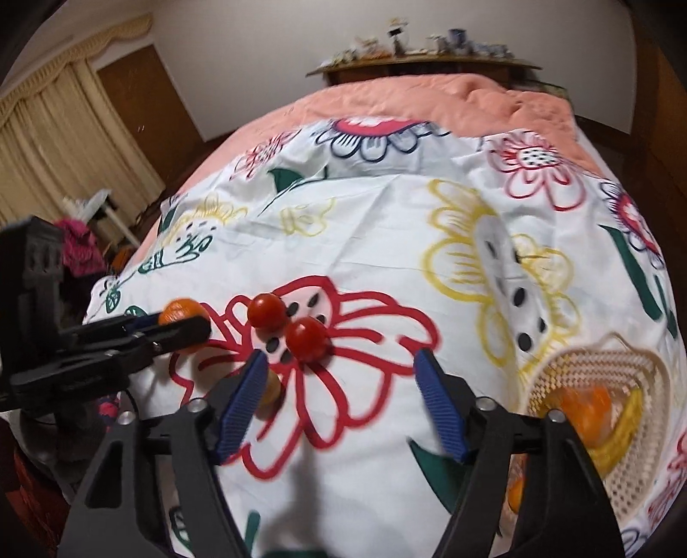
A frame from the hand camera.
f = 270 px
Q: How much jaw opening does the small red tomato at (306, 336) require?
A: 0.028 meters.
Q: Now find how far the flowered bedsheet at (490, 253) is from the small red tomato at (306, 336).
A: 0.169 meters.
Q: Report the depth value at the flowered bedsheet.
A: 0.206 meters.
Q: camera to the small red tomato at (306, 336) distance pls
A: 0.166 meters.
